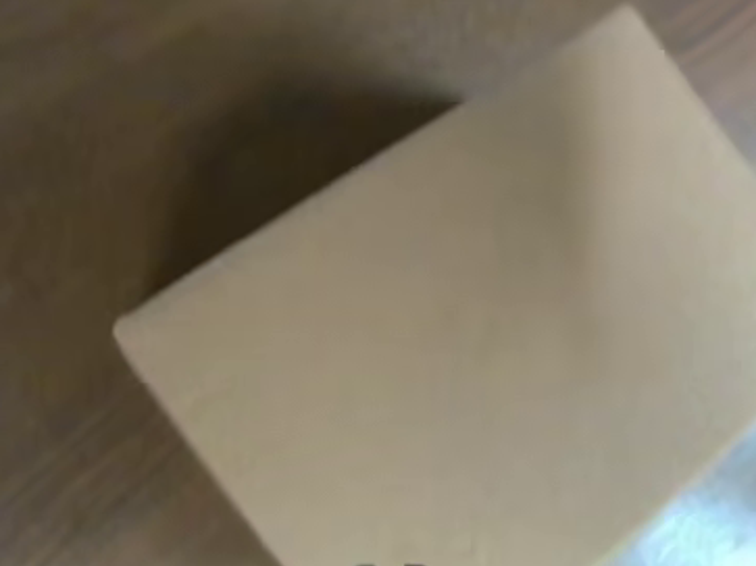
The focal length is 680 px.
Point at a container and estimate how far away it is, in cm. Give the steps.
Location: (482, 379)
Opposite edges: (365, 164), (635, 533)
Size in the image = √((635 - 365)² + (533 - 164)²) = 457 px
Physical size ≈ 15.0 cm
Distance from the camera = focal length · physical size / size in the image = 680 · 15.0 / 457 = 22.3 cm
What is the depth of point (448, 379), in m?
0.206
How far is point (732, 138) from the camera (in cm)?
36.6
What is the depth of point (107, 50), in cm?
26.9
